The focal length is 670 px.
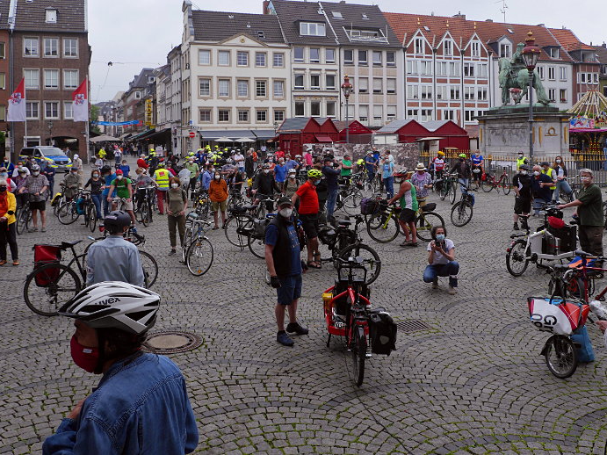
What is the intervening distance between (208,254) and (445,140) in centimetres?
3190

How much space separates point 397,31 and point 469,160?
150ft

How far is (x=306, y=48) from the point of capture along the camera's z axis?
6806 cm

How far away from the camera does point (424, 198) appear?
16.2 m

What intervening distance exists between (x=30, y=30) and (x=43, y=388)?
57.2 m

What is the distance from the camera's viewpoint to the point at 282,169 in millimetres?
24471

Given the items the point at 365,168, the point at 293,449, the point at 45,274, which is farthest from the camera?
the point at 365,168

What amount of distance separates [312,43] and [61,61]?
2444 centimetres

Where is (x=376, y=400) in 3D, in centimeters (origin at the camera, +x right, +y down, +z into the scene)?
(67, 161, 619)

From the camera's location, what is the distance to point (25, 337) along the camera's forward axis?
27.1ft

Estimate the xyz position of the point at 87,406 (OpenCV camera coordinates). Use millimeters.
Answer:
(-776, 642, 2407)

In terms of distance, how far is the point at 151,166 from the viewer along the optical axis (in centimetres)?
3462

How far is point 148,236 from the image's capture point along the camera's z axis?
55.9 feet

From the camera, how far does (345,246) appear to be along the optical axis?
12.5m

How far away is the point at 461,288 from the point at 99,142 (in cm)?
6077

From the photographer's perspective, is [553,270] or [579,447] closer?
[579,447]

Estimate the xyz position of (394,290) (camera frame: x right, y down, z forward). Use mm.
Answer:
(1475, 1014, 10808)

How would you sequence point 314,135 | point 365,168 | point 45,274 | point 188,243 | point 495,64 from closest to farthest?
point 45,274 → point 188,243 → point 365,168 → point 314,135 → point 495,64

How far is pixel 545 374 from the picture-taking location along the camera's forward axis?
689 cm

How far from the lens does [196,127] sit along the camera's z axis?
66035mm

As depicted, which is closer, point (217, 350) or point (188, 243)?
point (217, 350)

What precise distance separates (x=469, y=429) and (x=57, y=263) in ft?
21.2

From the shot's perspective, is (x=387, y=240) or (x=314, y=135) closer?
(x=387, y=240)
